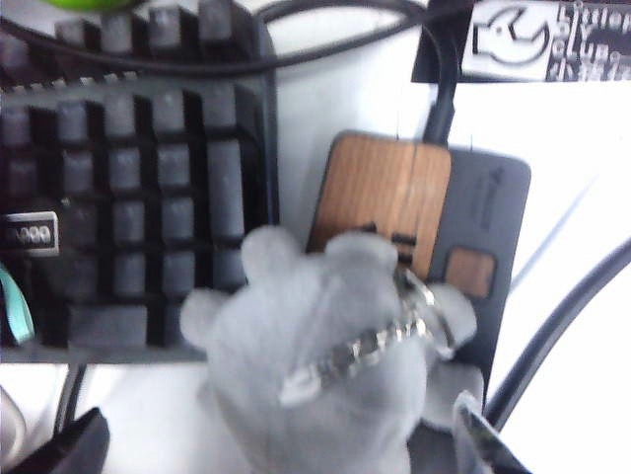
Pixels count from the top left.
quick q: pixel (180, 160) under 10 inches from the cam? yes
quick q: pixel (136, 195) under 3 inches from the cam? no
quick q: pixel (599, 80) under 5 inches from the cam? no
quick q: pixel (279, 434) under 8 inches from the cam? yes
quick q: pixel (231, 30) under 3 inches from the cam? no
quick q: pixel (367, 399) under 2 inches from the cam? no
